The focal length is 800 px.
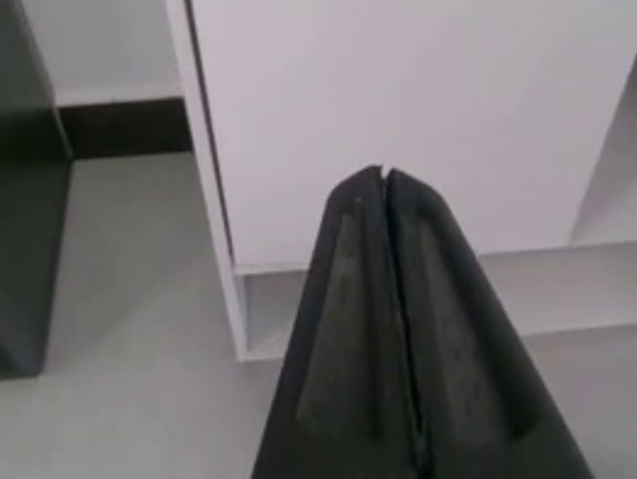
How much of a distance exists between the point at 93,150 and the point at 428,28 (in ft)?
1.26

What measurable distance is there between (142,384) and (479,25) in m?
0.33

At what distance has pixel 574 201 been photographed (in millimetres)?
436

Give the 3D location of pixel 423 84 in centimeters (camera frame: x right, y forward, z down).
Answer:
(4.8, 36.4, -7.1)

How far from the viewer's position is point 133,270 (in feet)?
1.93

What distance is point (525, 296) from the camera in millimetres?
556

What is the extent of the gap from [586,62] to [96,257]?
14.99 inches

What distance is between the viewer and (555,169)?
416 millimetres

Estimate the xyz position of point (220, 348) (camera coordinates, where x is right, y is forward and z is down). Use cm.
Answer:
(-6.7, 55.1, 7.5)

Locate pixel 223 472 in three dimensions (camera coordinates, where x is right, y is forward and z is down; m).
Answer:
(-0.060, 0.503, 0.147)

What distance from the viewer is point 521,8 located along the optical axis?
13.18 inches

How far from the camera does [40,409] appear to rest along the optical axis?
0.53 m

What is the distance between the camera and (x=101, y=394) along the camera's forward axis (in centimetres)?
53.1

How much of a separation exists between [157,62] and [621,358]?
40.0cm

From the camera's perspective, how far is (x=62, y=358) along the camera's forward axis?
21.50 inches

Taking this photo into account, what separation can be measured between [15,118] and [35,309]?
0.13 m

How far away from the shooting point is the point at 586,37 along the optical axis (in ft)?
1.15
